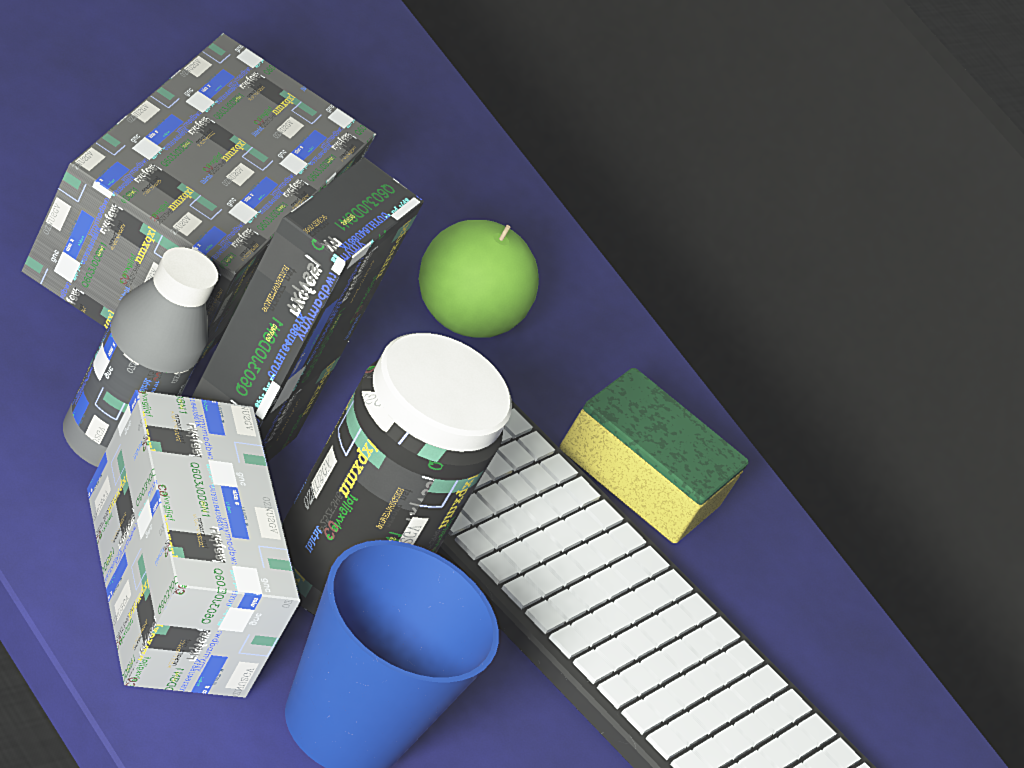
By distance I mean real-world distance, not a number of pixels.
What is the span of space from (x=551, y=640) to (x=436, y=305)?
24.5cm

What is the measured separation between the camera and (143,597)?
5.237 ft

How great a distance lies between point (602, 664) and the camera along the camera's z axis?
1.737 metres

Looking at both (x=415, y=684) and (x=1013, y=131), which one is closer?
(x=415, y=684)

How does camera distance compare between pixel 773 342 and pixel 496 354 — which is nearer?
pixel 496 354

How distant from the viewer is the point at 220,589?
1569 millimetres

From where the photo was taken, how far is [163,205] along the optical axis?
1751 mm

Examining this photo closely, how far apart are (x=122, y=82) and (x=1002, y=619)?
68.2 centimetres

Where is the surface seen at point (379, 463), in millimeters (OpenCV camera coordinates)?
(-66, 40, 1624)

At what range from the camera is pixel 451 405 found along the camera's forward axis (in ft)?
5.311

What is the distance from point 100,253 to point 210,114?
0.115m

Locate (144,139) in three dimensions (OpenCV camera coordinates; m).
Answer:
(-0.201, -0.134, 1.785)

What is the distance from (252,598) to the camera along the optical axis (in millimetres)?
1578

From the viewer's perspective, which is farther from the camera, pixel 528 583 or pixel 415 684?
pixel 528 583

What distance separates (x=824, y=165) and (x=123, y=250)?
0.629 meters

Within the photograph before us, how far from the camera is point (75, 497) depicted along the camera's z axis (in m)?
1.684

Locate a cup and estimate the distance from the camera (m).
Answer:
(404, 630), 1.648 m

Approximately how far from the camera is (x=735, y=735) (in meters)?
1.741
